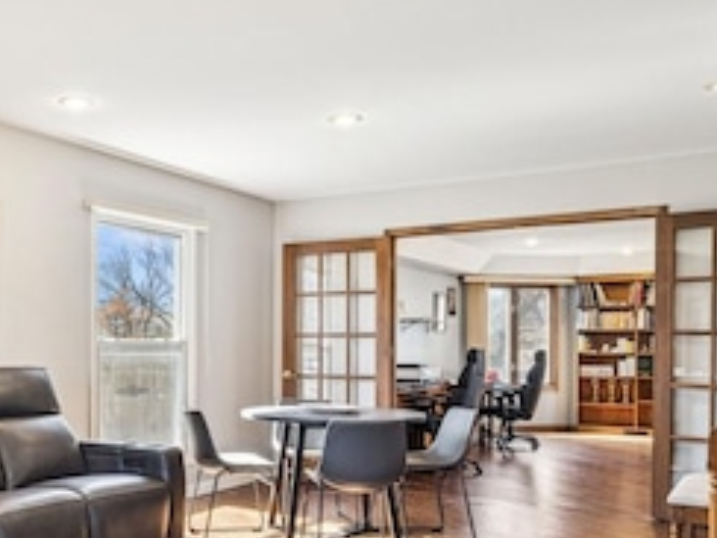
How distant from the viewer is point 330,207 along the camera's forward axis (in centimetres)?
683

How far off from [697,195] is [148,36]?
392 centimetres

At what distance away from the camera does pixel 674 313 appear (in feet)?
19.5

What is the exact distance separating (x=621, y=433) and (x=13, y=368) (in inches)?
387

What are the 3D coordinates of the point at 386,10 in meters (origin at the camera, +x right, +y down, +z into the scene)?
(0.06, -0.92, 3.23)

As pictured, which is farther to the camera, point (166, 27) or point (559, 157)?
point (559, 157)

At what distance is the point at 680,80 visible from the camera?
439 cm

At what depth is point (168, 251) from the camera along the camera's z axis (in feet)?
19.3

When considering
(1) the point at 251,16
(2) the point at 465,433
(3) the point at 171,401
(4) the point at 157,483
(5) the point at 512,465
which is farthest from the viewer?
(5) the point at 512,465

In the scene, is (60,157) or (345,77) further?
(60,157)

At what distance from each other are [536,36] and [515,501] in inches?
152

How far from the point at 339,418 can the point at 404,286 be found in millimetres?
6383

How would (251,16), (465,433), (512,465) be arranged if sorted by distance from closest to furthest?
1. (251,16)
2. (465,433)
3. (512,465)

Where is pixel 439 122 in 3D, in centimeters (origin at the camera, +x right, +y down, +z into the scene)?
(37, -77, 480)

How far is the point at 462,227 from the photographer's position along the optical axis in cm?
645

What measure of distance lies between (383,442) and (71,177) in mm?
2381

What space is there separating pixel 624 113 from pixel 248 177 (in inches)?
94.0

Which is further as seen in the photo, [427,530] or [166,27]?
[427,530]

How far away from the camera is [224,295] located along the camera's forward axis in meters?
6.25

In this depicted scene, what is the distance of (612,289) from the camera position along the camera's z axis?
42.3 feet

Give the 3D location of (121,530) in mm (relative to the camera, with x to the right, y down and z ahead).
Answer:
(-1044, 1166, 3446)

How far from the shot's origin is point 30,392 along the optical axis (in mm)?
3909

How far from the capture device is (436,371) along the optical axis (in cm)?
1035
